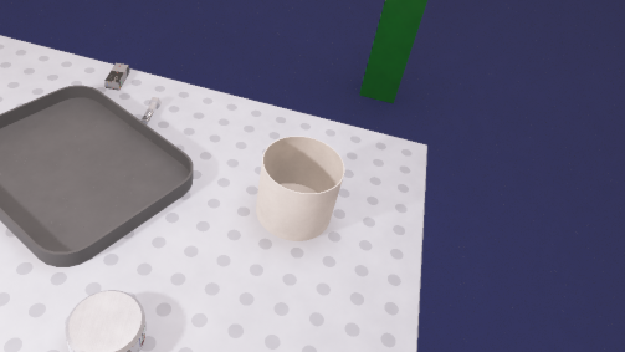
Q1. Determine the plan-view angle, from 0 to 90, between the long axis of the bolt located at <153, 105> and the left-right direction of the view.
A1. 84°

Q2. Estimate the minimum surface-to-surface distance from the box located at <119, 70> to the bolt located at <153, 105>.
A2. 6.7 centimetres

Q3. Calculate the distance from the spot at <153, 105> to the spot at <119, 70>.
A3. 11.5 centimetres

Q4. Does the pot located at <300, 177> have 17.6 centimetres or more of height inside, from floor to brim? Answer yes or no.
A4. No

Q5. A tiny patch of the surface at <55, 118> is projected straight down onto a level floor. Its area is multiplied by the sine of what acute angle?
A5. 90°

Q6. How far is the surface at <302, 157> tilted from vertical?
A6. 1°

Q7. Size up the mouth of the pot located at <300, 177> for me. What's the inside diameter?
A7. 11.2 centimetres

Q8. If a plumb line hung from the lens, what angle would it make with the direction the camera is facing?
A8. 46°

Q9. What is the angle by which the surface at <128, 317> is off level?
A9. 0°

